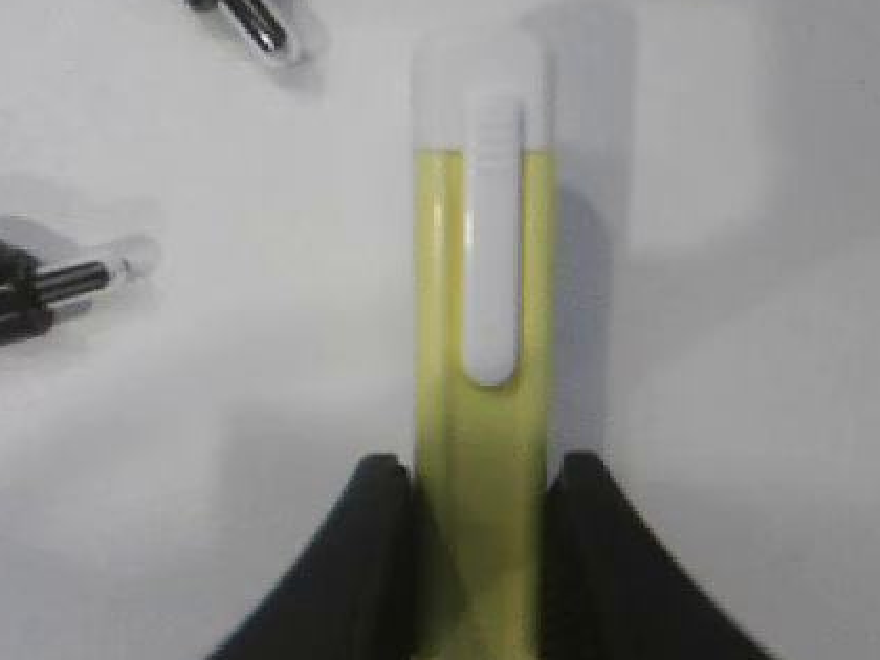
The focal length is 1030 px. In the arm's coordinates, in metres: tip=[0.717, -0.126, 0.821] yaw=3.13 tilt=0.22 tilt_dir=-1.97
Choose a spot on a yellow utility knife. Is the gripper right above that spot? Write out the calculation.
Yellow utility knife: at (480, 501)
Spot straight below the gripper: (474, 486)
Offset right in the image ≈ 0.000 m
Offset up in the image ≈ 0.004 m
Image right, in the arm's axes = (cos(yaw), sin(yaw)) = (cos(3.13), sin(3.13)) = (-1.000, 0.012)
Image up, in the arm's axes = (-sin(yaw), cos(yaw)) = (-0.012, -1.000)
Move = offset right · image right + offset up · image up = 0.000 · (-1.000, 0.012) + 0.004 · (-0.012, -1.000) = (0.000, -0.004) m
Target = tip + move = (0.717, -0.126) + (0.000, -0.004) = (0.717, -0.130) m
Length of the move = √(0.000² + (-0.004)²) = 0.004 m
Lined up (within 0.02 m)? 0.004 < 0.02, so yes
